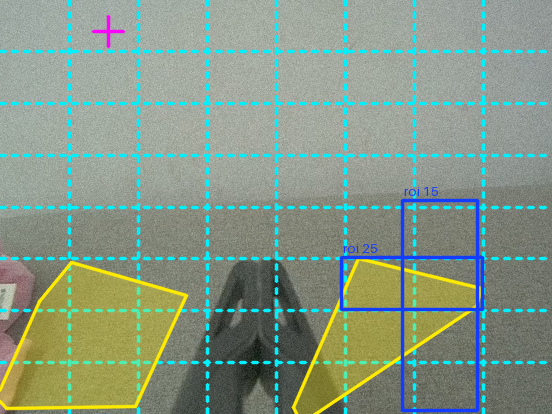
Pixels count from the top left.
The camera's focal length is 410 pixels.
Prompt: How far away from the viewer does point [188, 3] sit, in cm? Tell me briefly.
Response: The camera is 47.7 cm from point [188, 3].

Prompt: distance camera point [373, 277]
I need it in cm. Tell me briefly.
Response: Somewhere near 31.3 cm.

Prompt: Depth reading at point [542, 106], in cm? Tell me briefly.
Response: Looks like 55.5 cm.

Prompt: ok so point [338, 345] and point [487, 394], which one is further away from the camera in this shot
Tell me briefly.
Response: The farther one is point [338, 345].

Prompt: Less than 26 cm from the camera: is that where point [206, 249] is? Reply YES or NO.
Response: NO

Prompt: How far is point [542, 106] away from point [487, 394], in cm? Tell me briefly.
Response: I get 47.0 cm.

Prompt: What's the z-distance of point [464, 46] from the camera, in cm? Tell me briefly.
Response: It's about 51.2 cm away.

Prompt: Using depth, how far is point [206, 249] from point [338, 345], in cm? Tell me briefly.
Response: It's about 15.3 cm.

